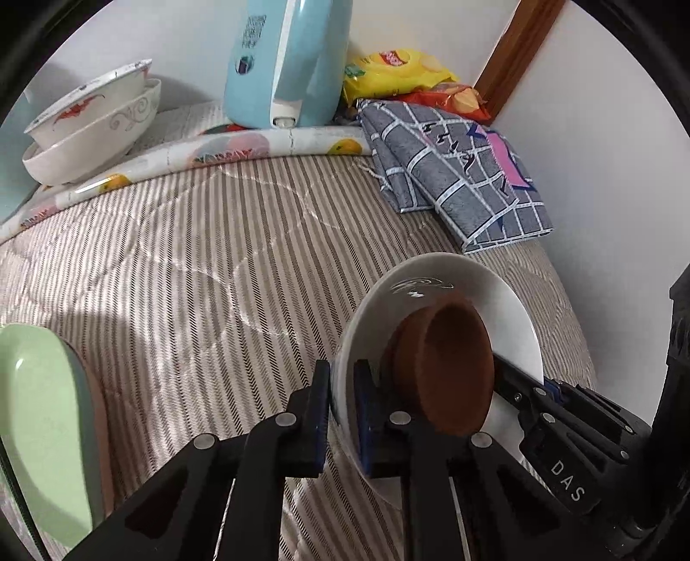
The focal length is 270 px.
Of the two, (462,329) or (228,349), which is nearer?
(462,329)

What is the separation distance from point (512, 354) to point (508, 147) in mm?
344

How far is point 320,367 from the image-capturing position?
110 mm

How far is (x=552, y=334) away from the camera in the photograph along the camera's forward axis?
0.242 meters

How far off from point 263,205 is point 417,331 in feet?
0.555

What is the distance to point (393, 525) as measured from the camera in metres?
0.126

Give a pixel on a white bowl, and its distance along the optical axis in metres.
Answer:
[496, 298], 0.133 metres

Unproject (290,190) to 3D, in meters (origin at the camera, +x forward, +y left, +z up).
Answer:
(0.224, 0.046, 0.100)

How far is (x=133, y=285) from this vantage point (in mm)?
152

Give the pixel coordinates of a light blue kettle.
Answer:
[285, 65]

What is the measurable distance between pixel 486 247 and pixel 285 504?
303 mm

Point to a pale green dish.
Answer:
[39,423]

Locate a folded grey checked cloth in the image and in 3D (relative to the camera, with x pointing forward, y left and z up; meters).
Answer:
[457, 173], at (0.201, -0.105, 0.113)

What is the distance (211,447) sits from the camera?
62 millimetres

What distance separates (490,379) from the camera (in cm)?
12.1

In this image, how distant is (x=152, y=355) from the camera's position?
0.451 ft

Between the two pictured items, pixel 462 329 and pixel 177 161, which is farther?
pixel 177 161

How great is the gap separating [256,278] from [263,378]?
7.0 cm

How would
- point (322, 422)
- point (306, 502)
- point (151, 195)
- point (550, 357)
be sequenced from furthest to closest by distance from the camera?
point (550, 357) → point (151, 195) → point (306, 502) → point (322, 422)

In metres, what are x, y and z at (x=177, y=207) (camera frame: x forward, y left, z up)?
(0.188, 0.141, 0.080)

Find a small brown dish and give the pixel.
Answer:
(449,367)

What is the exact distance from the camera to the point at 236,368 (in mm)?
151
